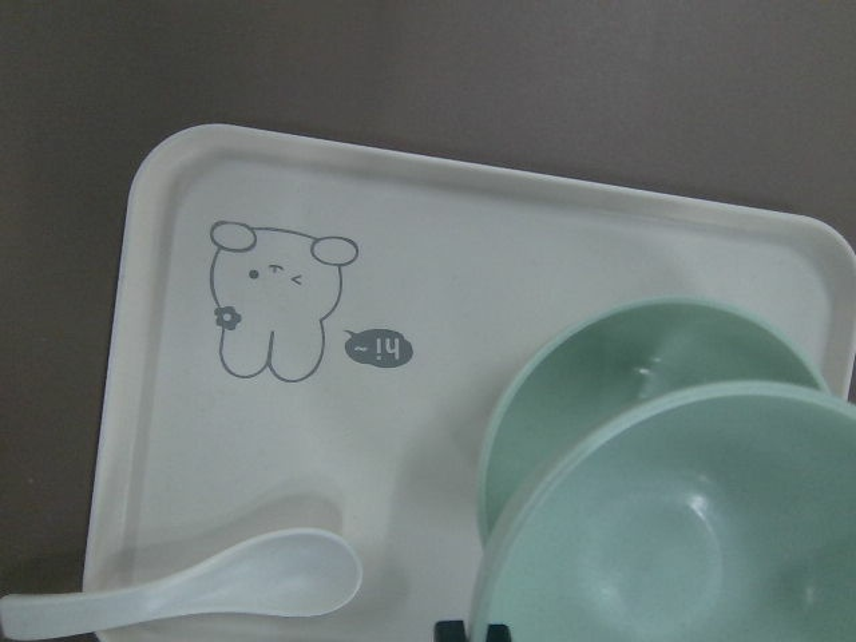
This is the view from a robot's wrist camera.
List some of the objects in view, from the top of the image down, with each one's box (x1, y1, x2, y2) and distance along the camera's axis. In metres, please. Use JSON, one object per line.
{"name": "white tray", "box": [84, 126, 856, 642], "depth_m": 0.257}
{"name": "white spoon", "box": [0, 528, 362, 639], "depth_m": 0.253}

